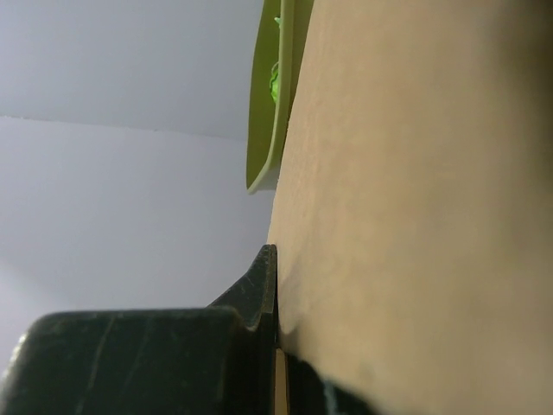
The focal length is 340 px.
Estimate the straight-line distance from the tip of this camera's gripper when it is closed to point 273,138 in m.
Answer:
0.190

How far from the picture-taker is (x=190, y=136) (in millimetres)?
862

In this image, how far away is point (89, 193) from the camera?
2.507ft

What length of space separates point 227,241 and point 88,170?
1.189 ft

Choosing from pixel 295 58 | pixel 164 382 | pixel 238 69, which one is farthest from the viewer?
pixel 238 69

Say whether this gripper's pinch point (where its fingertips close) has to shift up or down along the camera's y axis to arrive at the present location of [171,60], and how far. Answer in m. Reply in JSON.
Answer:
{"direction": "up", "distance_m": 0.306}

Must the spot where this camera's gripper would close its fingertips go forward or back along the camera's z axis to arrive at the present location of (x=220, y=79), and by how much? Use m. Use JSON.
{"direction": "forward", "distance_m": 0.537}

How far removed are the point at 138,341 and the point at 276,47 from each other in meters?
0.646

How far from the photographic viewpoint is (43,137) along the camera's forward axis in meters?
0.787

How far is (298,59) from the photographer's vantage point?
0.302m

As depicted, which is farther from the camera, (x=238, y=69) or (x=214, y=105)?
(x=214, y=105)

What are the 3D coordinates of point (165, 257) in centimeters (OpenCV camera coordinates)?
(-26.0, 9.8, 74.8)

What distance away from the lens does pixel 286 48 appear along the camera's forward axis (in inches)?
11.69

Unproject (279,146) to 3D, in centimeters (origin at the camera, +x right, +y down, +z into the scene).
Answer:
(-0.4, -6.3, 32.2)

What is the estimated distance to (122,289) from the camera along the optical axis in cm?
70.9

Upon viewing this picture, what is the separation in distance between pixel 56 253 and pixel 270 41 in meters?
0.607

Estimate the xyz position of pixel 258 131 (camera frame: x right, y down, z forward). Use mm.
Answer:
(-48, -157, 662)

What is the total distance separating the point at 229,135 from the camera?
870mm

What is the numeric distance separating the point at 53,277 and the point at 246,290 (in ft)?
2.512

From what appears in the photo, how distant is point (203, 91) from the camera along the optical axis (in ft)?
2.355

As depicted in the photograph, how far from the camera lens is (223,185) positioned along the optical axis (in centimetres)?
83.2

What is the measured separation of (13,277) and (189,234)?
0.355 m

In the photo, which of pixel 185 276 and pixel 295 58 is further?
pixel 185 276

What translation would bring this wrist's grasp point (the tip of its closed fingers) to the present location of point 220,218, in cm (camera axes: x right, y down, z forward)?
(-14.6, -0.5, 65.2)

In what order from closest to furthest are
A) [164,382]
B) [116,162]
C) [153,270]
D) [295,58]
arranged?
1. [164,382]
2. [295,58]
3. [153,270]
4. [116,162]

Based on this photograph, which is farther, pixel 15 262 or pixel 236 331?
pixel 15 262

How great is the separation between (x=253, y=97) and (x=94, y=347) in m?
0.676
